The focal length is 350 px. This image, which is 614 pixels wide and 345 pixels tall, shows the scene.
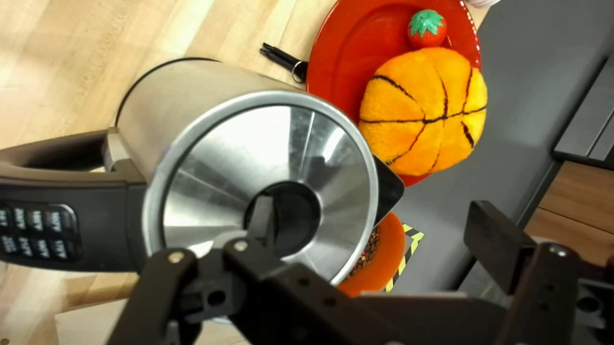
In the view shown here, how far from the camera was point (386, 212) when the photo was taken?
0.213 m

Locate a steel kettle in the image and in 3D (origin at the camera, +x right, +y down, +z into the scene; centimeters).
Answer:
(269, 144), at (-1.7, -1.3, 15.7)

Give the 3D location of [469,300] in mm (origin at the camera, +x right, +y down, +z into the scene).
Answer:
(44, 35, 96)

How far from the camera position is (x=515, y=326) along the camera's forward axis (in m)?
0.076

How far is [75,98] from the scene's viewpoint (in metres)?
0.307

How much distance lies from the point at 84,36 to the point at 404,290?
226.9 centimetres

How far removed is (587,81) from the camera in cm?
259.8

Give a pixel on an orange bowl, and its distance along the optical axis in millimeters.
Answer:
(383, 258), 461 millimeters

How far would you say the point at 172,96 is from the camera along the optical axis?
19.2 centimetres

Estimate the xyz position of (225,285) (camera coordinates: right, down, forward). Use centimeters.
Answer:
(-2.6, 3.6, 11.1)

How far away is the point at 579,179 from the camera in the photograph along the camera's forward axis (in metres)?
2.529

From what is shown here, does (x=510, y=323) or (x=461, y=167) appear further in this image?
(x=461, y=167)

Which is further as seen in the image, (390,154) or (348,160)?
(390,154)

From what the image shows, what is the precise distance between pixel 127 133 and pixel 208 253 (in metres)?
0.147

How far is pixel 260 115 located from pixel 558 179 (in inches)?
123.37

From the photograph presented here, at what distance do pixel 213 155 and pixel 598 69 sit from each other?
3399 millimetres

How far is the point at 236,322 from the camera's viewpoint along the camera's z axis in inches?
4.59

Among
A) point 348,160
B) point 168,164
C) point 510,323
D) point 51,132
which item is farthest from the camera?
point 51,132

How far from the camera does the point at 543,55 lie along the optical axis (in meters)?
2.242
